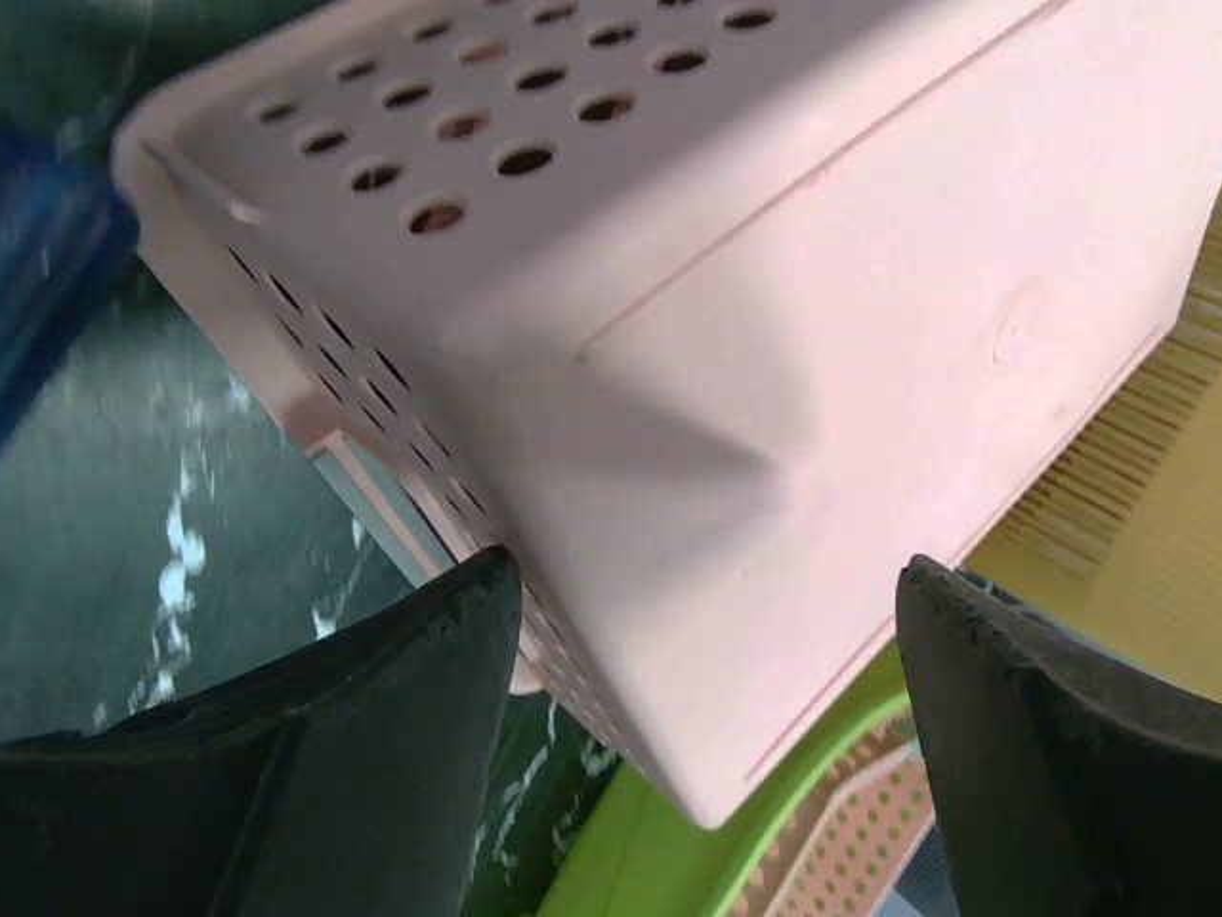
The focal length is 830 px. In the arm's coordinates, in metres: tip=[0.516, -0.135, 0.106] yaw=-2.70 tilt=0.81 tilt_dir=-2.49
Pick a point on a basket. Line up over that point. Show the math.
Basket: at (707, 272)
Going straight down, the gripper lands at: (705, 564)
Gap right in the image ≈ 0.002 m
Gap up in the image ≈ 0.058 m
Image right, in the arm's axes = (cos(yaw), sin(yaw)) = (cos(-2.70), sin(-2.70)) = (-0.904, -0.427)
Image up, in the arm's axes = (-sin(yaw), cos(yaw)) = (0.427, -0.904)
Move = gap right × image right + gap up × image up = 0.002 × (-0.904, -0.427) + 0.058 × (0.427, -0.904) = (0.023, -0.053) m
Goal = tip + move = (0.516, -0.135) + (0.023, -0.053) = (0.539, -0.188) m
Length of the move = √(0.023² + (-0.053)²) = 0.058 m
Lined up before moving (within 0.02 m)? 0.058 ≥ 0.02, so no
